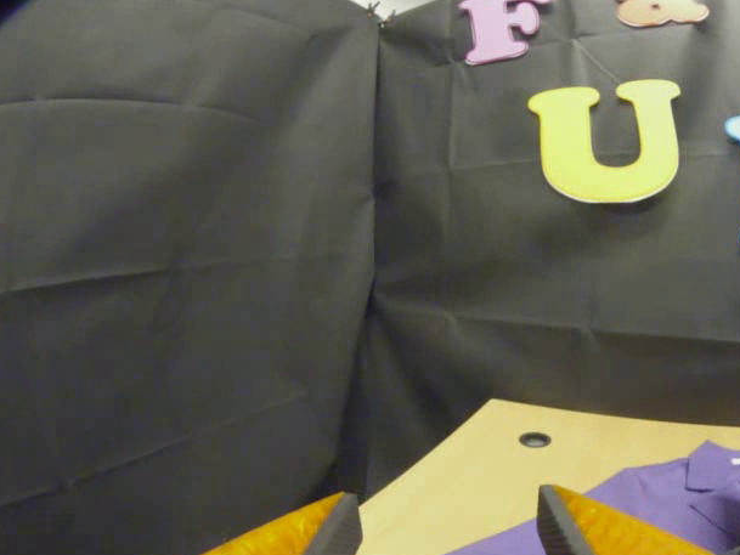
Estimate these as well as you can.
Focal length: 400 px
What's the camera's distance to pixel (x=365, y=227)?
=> 124.5 cm.
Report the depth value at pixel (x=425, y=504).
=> 42.2 cm.
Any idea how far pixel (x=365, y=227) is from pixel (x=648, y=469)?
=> 107.2 cm.
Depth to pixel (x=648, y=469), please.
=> 38.4 cm.
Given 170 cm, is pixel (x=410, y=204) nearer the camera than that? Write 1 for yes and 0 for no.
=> 1
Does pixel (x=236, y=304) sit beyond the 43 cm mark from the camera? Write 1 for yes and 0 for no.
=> 1
